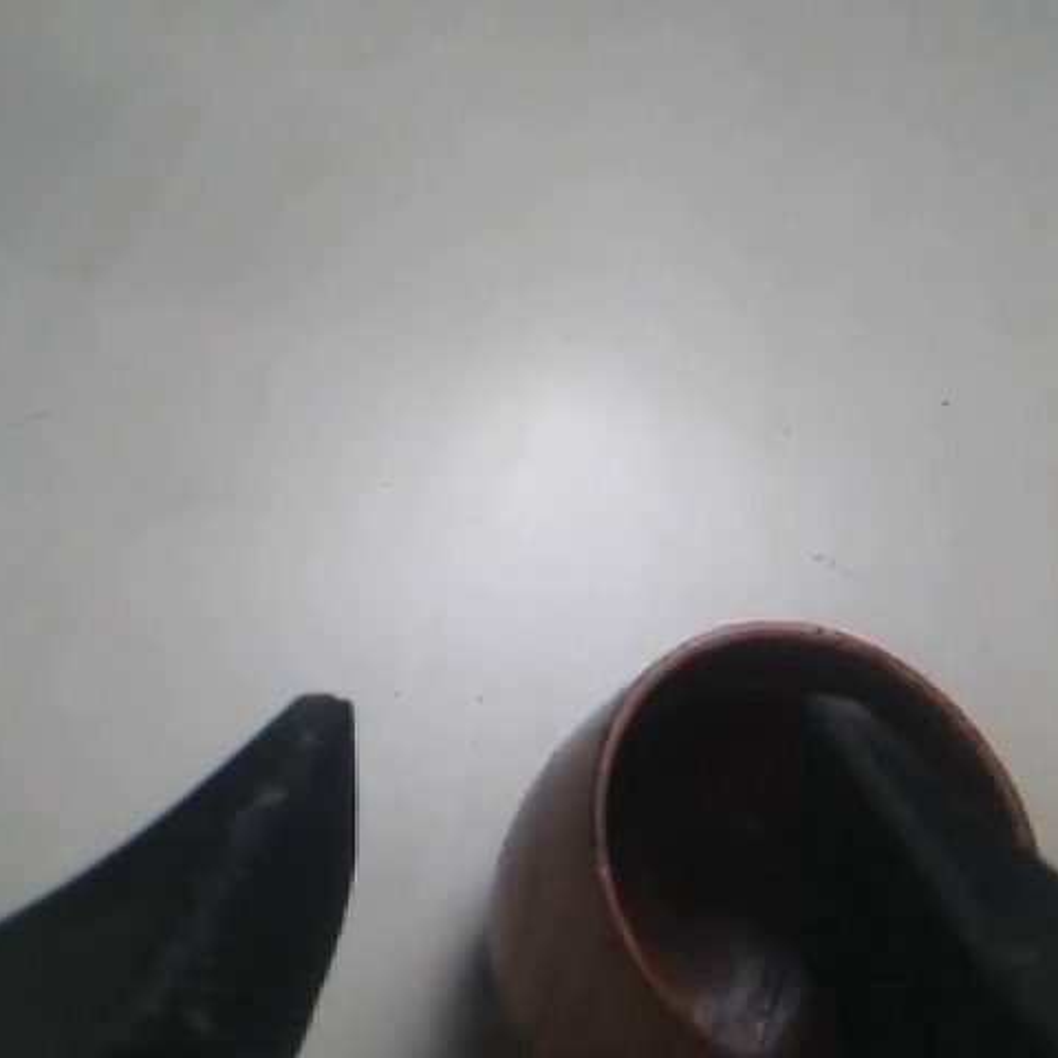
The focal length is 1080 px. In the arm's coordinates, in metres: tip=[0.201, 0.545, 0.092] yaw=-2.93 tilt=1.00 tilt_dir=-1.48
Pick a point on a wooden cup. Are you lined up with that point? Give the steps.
Wooden cup: pixel (569, 882)
Where the gripper would land if lowered straight down: (510, 903)
Error right in the image ≈ 0.006 m
Error up in the image ≈ -0.001 m
Image right, in the arm's axes = (cos(yaw), sin(yaw)) = (cos(-2.93), sin(-2.93)) = (-0.978, -0.210)
Image up, in the arm's axes = (-sin(yaw), cos(yaw)) = (0.210, -0.978)
Move = error right × image right + error up × image up = 0.006 × (-0.978, -0.210) + (-0.001) × (0.210, -0.978) = (-0.006, 0.000) m
New position = tip + move = (0.201, 0.545) + (-0.006, 0.000) = (0.195, 0.545) m
Distance to move = √((-0.006)² + 0.000²) = 0.006 m
Lined up (within 0.02 m)? 0.006 < 0.02, so yes
